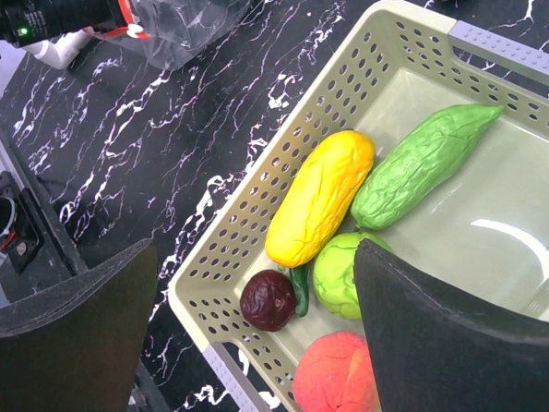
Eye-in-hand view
[request] To get to the green round fruit seen at (333, 266) in this view, which way must the green cucumber seen at (431, 152) slide, left or right?
[reply] Left.
[request] Direction check: does moving the dark cucumber seen at (298, 272) to the green cucumber seen at (431, 152) mean going left or right in the image?
[reply] Right.
[request] Compared to the green cucumber seen at (431, 152), is the basket seen at (519, 229) more to the left or to the right in this photo?
[reply] Right.
